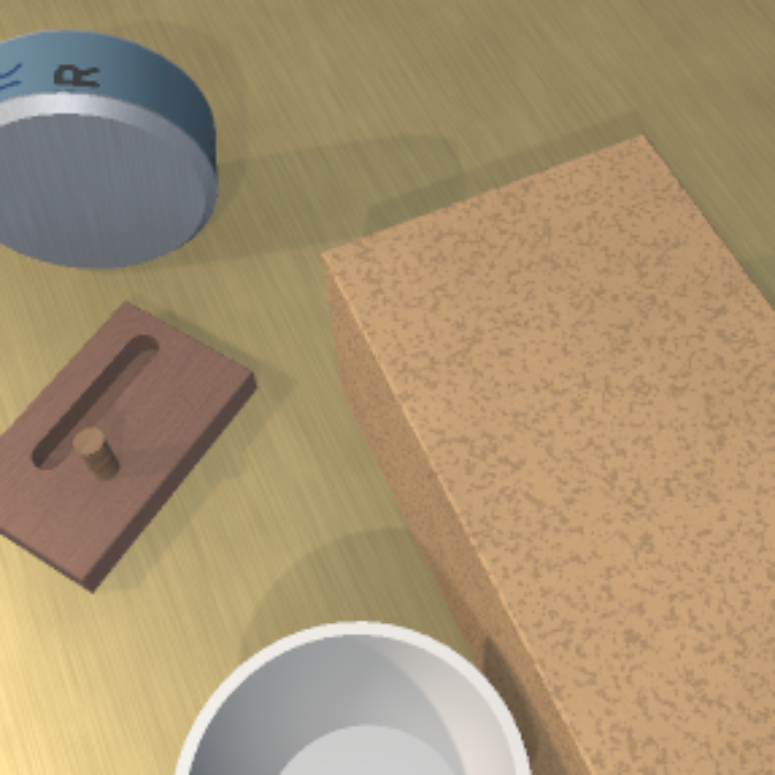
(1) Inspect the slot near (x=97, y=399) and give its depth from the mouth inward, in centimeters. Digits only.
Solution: 1
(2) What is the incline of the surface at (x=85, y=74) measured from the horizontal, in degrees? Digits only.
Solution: 15
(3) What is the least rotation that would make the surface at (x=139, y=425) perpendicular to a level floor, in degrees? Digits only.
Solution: 90
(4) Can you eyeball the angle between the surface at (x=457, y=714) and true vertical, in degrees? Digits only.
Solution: 10
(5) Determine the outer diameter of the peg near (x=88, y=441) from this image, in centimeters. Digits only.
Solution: 1
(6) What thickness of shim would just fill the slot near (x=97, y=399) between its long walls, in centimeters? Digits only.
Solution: 1
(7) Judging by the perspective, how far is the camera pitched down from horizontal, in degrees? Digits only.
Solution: 60
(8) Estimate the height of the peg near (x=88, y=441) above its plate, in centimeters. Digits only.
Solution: 2
